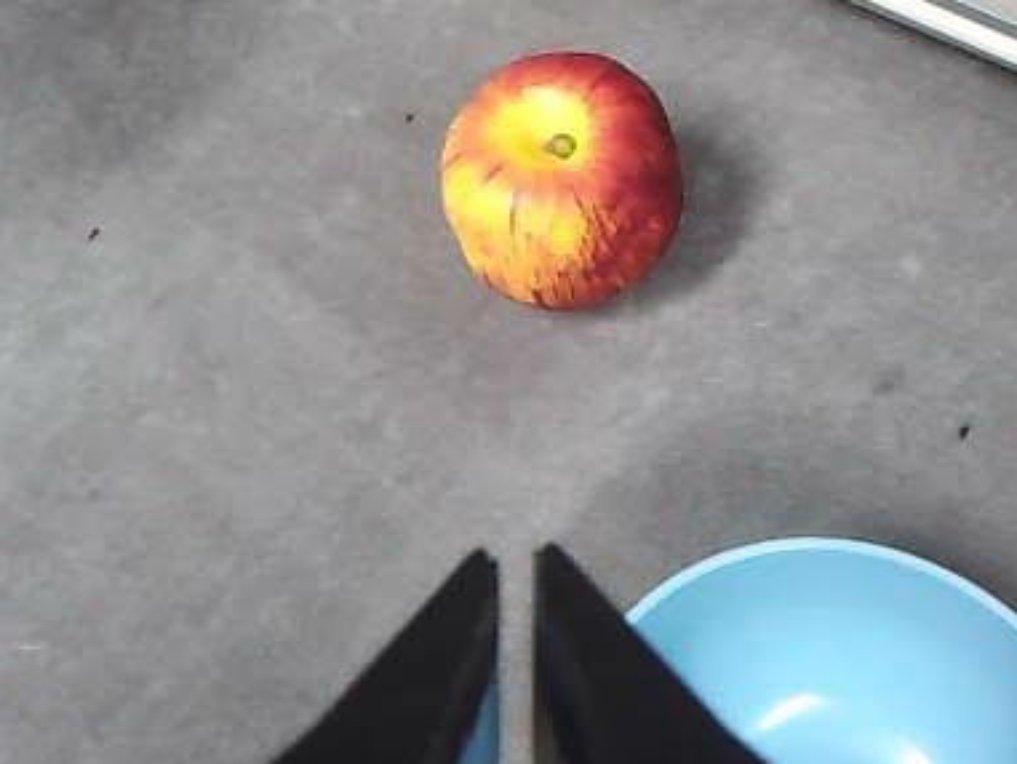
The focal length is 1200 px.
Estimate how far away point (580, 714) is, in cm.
8.8
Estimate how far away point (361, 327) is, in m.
0.397
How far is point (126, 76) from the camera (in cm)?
47.2
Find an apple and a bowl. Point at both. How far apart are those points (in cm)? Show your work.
Apple: at (561, 180), depth ≈ 33.7 cm
Bowl: at (890, 727), depth ≈ 30.4 cm
Gap in the image plane ≈ 16.3 cm
Depth gap = 33.7 - 30.4 = 3.3 cm
Distance = sqrt(gap in the image plane^2 + depth gap^2) = sqrt(16.3^2 + 3.3^2) = 16.6 cm
